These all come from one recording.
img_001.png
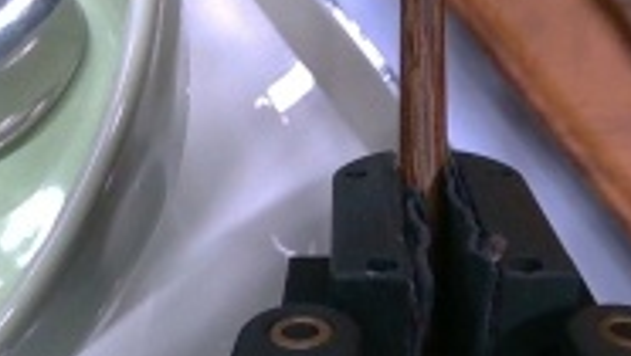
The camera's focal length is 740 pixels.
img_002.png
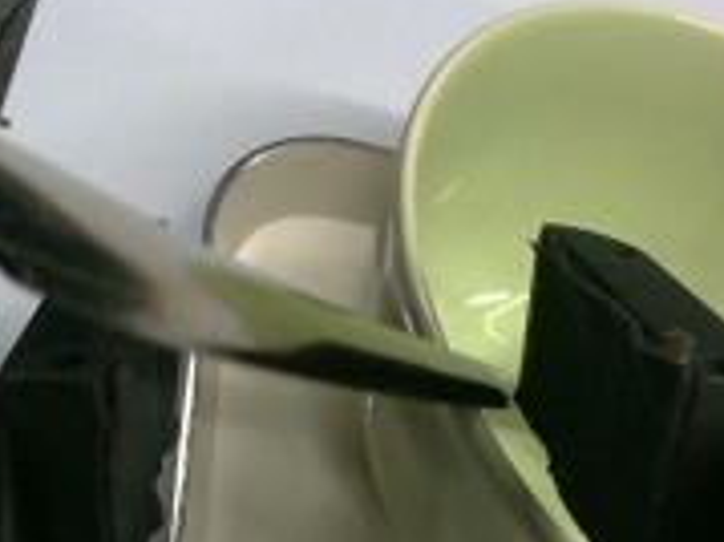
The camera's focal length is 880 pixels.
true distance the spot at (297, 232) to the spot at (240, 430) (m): 0.048
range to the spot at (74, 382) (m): 0.071
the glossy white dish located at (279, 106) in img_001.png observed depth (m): 0.137
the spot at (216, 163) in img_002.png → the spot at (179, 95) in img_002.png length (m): 0.020
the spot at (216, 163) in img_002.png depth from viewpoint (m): 0.191
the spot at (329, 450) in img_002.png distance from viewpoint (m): 0.163
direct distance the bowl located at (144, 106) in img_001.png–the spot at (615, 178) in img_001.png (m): 0.081
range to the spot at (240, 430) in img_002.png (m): 0.158
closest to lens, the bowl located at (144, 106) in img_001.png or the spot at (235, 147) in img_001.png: bowl located at (144, 106) in img_001.png
